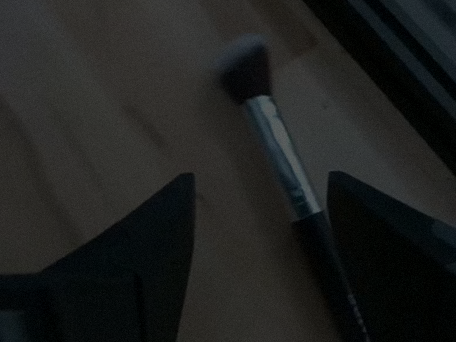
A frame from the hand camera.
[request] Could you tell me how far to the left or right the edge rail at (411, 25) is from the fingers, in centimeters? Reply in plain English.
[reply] 6.5 cm right, approximately.
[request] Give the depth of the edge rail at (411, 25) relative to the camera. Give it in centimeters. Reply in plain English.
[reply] Maybe 16.0 cm.
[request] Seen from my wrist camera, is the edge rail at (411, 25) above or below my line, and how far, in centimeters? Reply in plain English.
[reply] Jog 3.9 cm up.
